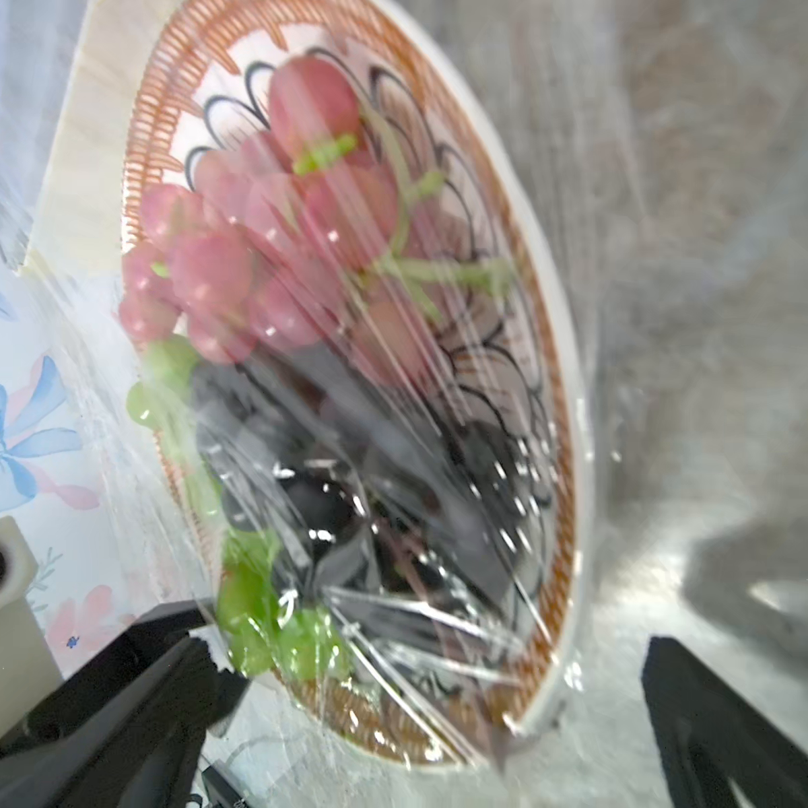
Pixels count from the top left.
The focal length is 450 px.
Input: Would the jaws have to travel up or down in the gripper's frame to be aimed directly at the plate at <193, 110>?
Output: up
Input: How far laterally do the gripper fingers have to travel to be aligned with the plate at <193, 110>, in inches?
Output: left: 3.5 in
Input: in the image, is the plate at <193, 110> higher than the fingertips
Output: yes
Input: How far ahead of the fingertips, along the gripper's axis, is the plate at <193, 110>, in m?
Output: 0.124 m
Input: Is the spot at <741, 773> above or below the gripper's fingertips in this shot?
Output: below
